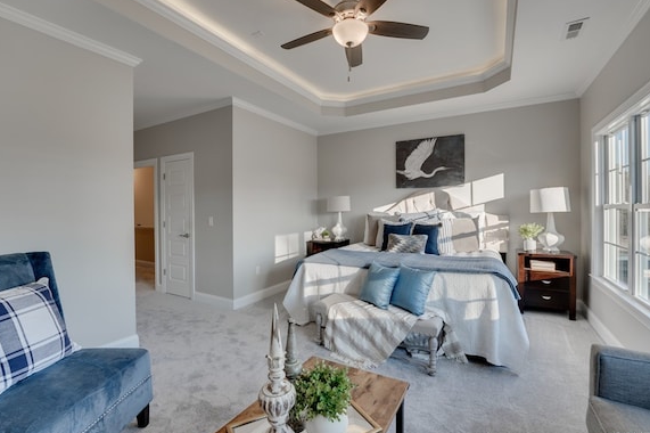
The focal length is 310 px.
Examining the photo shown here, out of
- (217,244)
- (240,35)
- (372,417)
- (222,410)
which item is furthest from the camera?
(217,244)

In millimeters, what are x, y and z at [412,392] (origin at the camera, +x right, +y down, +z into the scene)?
(606, 1215, 2216)

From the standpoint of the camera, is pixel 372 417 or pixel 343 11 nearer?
pixel 372 417

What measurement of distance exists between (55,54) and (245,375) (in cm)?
288

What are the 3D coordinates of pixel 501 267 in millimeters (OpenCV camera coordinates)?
(1593, 455, 2881)

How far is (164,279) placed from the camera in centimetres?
480

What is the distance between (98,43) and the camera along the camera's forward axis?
8.48 feet

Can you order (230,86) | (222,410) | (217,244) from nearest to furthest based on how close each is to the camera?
(222,410) → (230,86) → (217,244)

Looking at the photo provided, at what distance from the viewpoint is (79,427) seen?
1418 millimetres

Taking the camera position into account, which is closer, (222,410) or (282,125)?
(222,410)

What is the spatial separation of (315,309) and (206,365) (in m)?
1.02

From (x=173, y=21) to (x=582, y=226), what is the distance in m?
4.85

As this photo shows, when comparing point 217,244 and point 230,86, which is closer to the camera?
point 230,86

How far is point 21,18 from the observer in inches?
85.7

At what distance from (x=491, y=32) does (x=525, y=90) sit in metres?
1.24

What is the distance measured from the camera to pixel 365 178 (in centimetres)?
533

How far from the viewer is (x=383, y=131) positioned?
204 inches

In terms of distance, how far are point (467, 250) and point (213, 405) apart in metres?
3.26

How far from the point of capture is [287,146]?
16.4 ft

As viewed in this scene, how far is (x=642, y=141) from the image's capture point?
251 cm

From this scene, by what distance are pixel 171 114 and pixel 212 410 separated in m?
3.99

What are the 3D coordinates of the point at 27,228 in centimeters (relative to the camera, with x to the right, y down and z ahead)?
(-216, 9, 226)

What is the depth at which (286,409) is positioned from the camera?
1.03 meters
